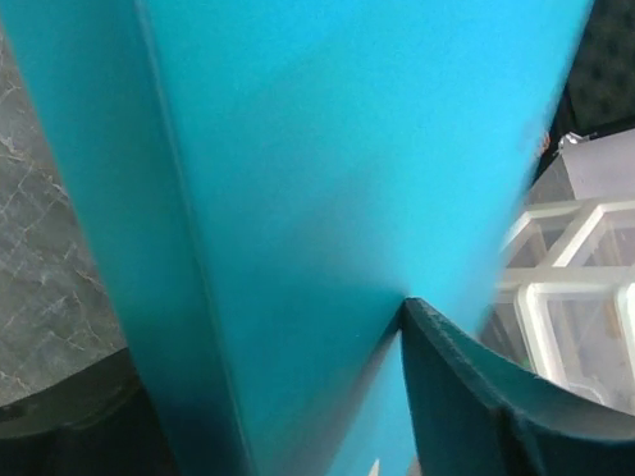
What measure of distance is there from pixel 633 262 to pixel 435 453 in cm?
35.7

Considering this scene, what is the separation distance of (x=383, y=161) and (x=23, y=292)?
0.195 meters

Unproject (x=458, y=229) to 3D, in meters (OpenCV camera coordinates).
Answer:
(0.041, -0.002, 0.160)

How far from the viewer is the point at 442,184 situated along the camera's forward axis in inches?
5.25

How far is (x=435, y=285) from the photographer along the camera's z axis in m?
0.155

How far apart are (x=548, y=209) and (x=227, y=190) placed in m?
0.500

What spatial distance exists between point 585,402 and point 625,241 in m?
0.403

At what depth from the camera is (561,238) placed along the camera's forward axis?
43.9 centimetres

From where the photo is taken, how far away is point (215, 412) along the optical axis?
8.2 centimetres

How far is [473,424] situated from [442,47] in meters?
0.071

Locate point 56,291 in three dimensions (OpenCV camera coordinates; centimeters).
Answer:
(-11.5, 2.4, 24.2)

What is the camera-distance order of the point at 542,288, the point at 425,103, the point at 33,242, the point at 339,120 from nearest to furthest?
the point at 339,120 → the point at 425,103 → the point at 33,242 → the point at 542,288

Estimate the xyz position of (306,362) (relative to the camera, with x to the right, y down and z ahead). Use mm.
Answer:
(-2, 22, 96)

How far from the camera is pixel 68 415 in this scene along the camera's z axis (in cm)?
7.3

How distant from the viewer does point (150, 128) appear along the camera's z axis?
55 mm

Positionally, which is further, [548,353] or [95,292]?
[548,353]

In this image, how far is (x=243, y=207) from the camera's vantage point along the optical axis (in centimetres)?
6.9

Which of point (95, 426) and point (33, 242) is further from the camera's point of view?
point (33, 242)

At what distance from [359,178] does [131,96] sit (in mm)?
48

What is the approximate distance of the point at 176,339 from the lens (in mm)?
75

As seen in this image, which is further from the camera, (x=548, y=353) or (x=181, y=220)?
(x=548, y=353)

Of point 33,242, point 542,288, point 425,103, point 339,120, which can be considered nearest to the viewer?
point 339,120

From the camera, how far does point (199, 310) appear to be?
0.070 m
